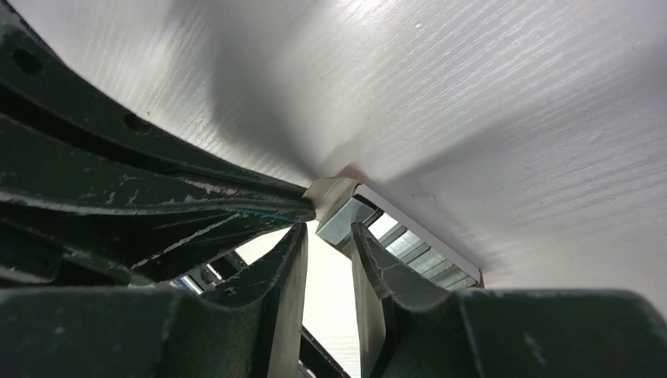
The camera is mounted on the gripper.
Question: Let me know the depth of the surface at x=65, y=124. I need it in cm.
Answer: 10.0 cm

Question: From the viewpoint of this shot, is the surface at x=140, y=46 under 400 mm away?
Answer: Yes

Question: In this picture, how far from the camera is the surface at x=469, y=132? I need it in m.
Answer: 0.119 m

